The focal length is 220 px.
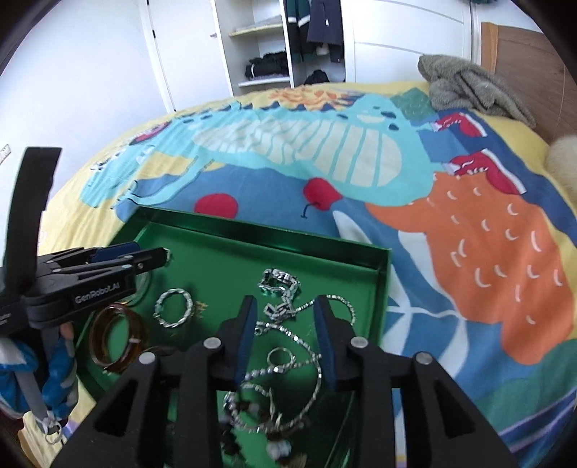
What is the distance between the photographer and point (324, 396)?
0.417ft

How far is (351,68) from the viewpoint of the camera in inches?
34.15

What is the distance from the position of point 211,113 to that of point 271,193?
1.723 feet

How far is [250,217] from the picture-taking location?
0.241 meters

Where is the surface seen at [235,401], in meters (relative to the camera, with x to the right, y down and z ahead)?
(-0.036, 0.113, 0.125)

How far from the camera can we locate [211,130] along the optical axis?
455 millimetres

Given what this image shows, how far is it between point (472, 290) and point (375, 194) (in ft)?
0.498

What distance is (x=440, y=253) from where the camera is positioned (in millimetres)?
170

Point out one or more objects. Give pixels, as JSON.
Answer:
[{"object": "twisted silver ring", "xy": [173, 308]}, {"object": "amber translucent bangle", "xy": [117, 337]}, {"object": "chunky silver link bracelet", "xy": [280, 283]}]

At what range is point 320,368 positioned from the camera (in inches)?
5.52

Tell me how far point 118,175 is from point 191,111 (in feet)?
1.529

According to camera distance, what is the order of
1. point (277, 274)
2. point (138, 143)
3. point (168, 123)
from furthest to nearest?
point (168, 123), point (138, 143), point (277, 274)

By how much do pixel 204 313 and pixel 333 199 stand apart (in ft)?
0.545

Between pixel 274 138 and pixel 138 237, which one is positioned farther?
pixel 274 138

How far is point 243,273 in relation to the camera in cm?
20.0

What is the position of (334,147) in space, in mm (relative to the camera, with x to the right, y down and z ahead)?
(76, -148, 316)

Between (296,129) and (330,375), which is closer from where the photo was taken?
(330,375)

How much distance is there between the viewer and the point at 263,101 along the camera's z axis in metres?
0.581
